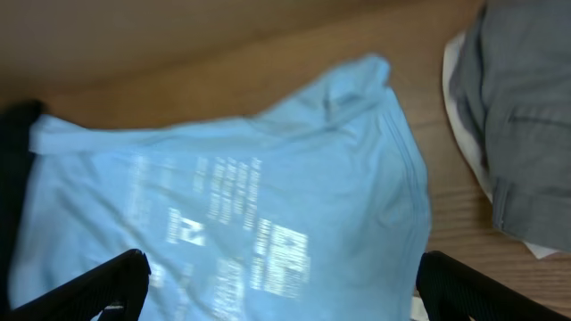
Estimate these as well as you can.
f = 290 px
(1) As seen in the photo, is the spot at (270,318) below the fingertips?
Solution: Yes
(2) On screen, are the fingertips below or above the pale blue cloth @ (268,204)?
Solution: Below
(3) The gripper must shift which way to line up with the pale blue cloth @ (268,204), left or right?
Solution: Left
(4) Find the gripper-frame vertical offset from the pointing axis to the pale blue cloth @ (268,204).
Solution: Down by 16.3cm
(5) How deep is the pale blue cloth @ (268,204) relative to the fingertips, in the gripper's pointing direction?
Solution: 28.3cm
